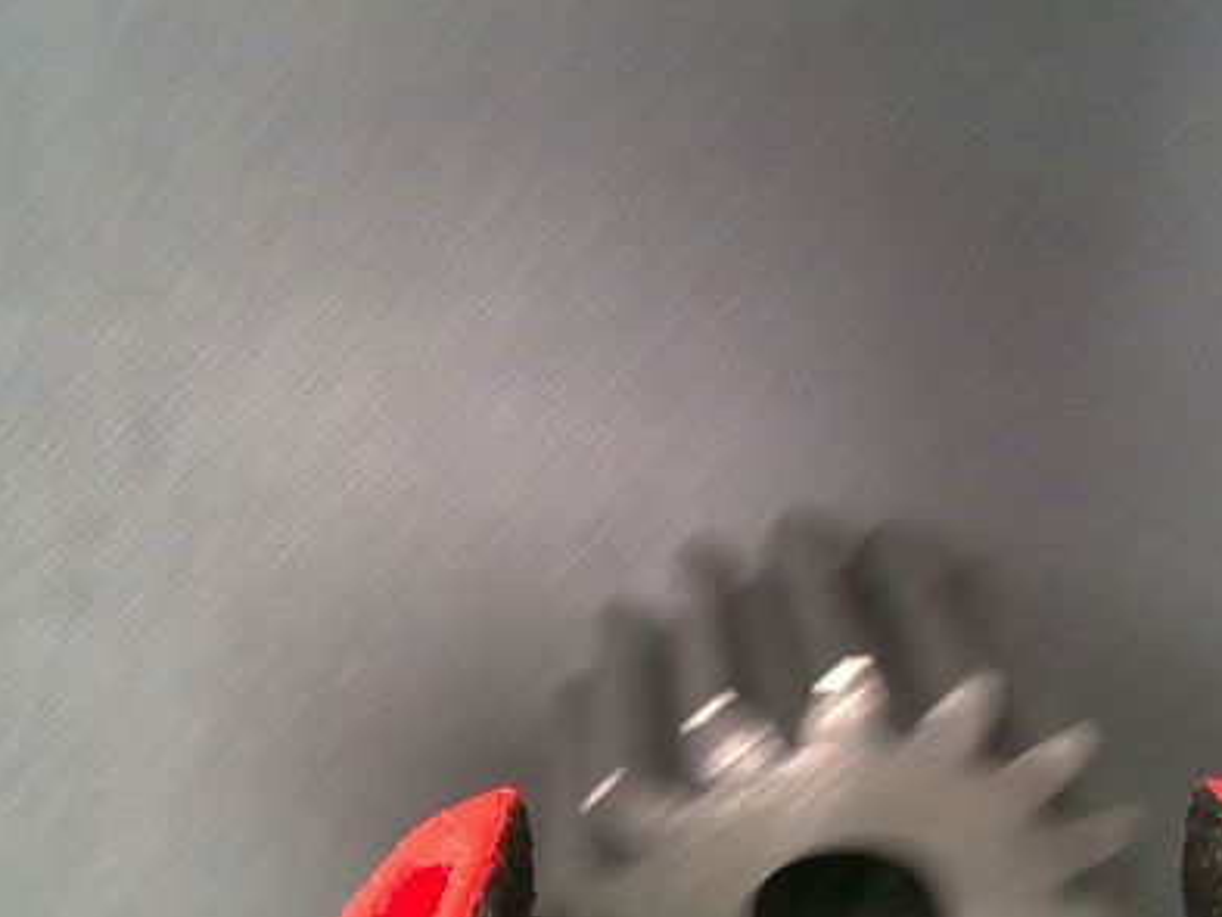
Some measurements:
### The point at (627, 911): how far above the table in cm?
2.3 cm

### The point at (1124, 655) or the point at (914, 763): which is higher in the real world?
the point at (914, 763)

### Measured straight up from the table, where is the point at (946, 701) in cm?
2.2 cm

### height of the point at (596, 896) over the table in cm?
2.3 cm

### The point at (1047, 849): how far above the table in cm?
2.3 cm

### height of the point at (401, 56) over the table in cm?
0.0 cm

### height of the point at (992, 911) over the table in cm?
2.3 cm

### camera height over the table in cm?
8.8 cm

